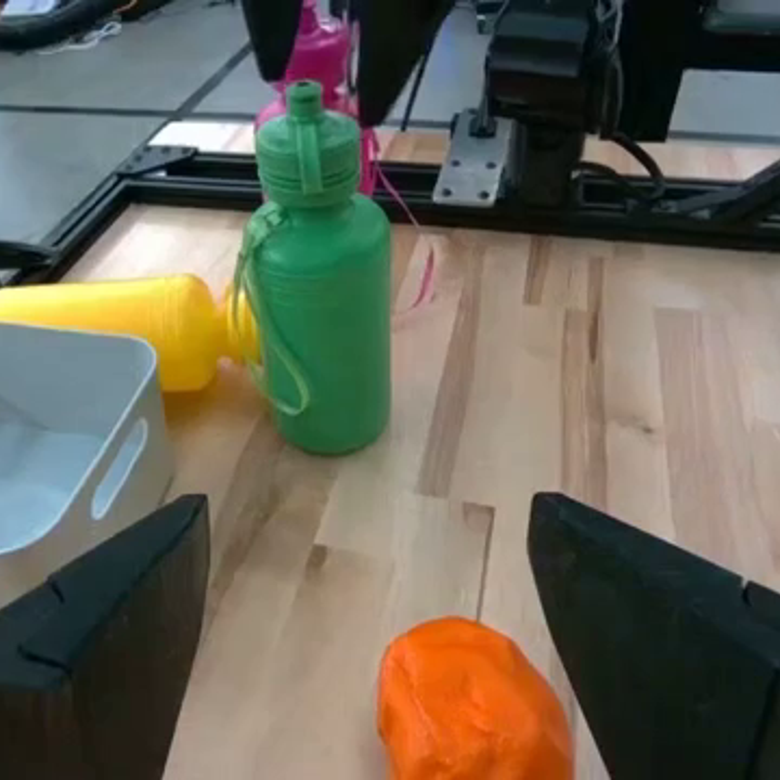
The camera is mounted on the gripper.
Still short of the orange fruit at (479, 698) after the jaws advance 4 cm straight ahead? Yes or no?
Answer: yes
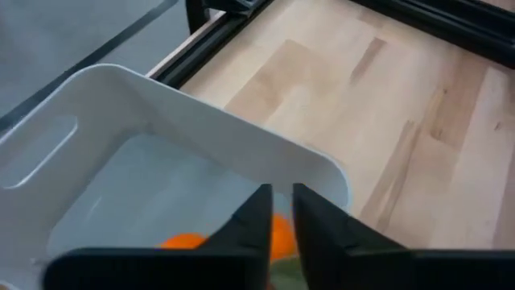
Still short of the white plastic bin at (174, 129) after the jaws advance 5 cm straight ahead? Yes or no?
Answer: yes
